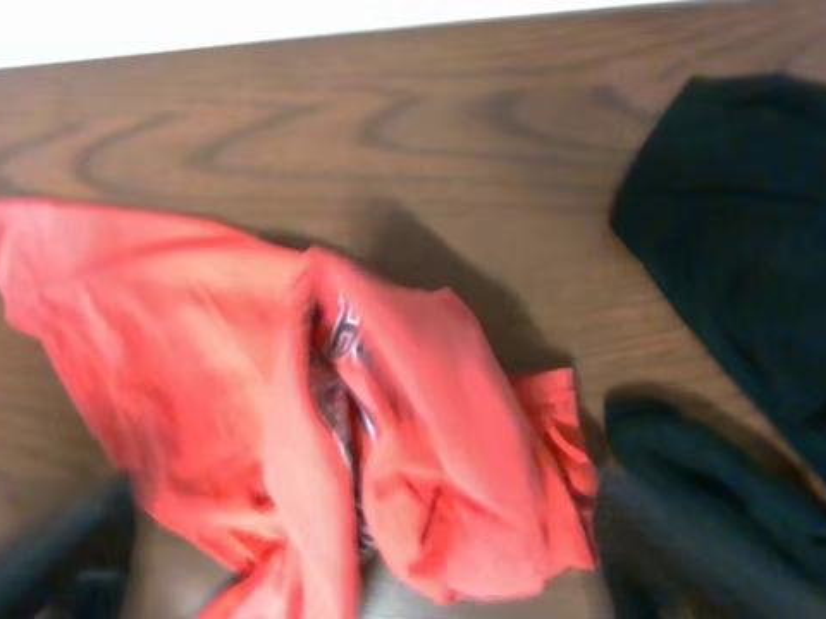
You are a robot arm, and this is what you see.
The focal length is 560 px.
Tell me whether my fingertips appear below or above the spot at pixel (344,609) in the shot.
Above
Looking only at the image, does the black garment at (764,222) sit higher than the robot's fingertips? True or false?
True
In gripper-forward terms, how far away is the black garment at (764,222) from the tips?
253 mm
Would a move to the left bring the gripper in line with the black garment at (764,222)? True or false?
False
